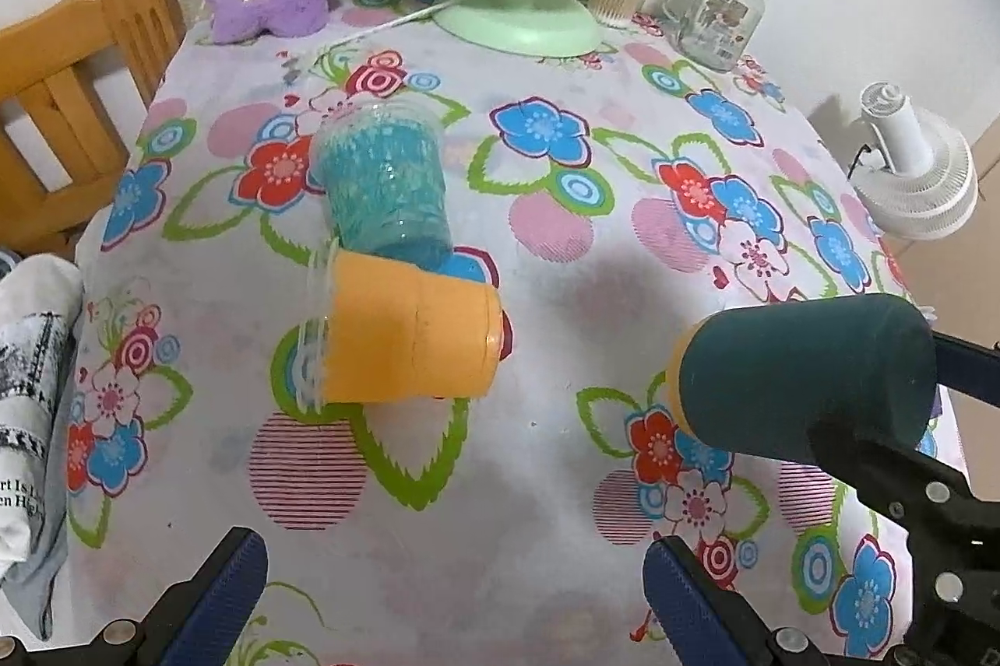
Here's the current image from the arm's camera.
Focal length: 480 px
[request] How far away from the viewer does the floral cloth sit (inches)? Just the number.
[reply] 8
[request] How far away from the viewer does the orange cup at pixel (397, 331) sit (inches)? Just the number.
[reply] 7
[request] How far away from the viewer does the glittery blue cup at pixel (375, 159) sit (inches)? Just the number.
[reply] 8
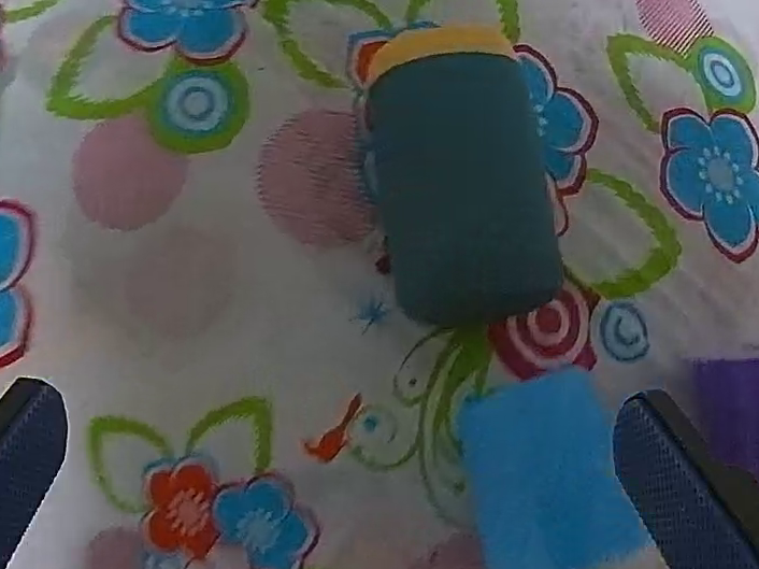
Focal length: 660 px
[request] How far away from the viewer does the tall dark teal cup sit (inches)? Just the number.
[reply] 9
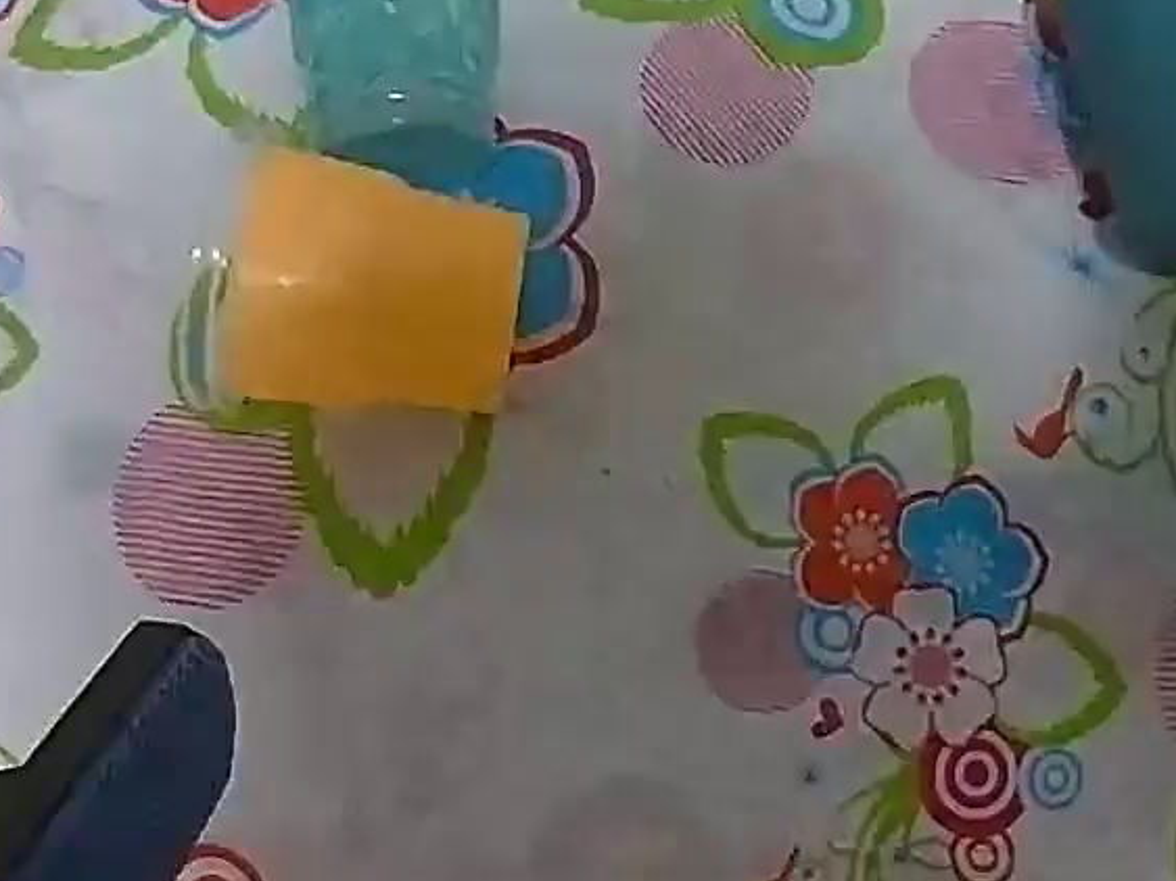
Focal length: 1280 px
[request] How far away from the viewer does the orange cup sit (inches)? Just the number.
[reply] 12
